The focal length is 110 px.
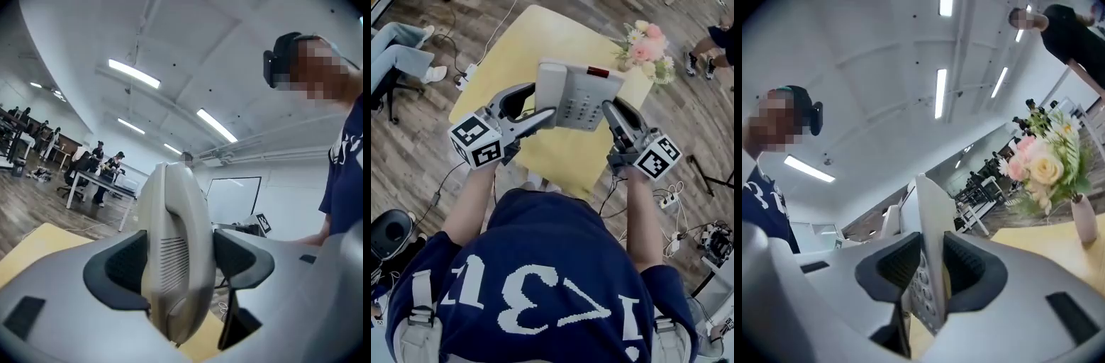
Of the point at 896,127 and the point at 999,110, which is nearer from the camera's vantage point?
the point at 896,127

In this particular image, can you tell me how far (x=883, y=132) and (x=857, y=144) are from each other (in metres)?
0.919

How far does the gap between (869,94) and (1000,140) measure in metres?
6.934

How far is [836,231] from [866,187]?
1819 mm

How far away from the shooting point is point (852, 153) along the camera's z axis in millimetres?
3221

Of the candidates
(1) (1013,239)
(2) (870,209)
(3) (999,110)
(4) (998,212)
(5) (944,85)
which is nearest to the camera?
(1) (1013,239)

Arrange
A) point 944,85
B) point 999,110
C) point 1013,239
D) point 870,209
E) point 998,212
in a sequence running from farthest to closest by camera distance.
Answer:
point 999,110 → point 870,209 → point 998,212 → point 944,85 → point 1013,239

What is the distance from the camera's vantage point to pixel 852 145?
9.850 feet

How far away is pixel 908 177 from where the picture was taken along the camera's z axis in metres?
3.566

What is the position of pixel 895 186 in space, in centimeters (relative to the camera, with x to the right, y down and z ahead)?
(-92.0, 17.5, 348.4)

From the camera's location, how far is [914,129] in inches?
154.59

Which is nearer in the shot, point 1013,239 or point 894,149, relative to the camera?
point 1013,239

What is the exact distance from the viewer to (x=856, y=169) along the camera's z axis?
12.523 feet

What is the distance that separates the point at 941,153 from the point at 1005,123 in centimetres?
430.1

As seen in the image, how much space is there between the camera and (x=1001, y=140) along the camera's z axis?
535.8cm

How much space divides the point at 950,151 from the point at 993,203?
7.904 feet

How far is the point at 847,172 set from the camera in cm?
366.0

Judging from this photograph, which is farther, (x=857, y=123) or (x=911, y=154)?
(x=911, y=154)

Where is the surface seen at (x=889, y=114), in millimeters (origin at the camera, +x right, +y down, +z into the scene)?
(-1027, -1986, 2845)

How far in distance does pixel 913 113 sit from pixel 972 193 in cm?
395.6

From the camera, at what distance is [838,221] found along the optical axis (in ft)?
10.600

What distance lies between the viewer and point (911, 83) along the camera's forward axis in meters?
2.297

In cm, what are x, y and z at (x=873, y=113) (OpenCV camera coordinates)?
(-140.8, -186.1, 256.4)
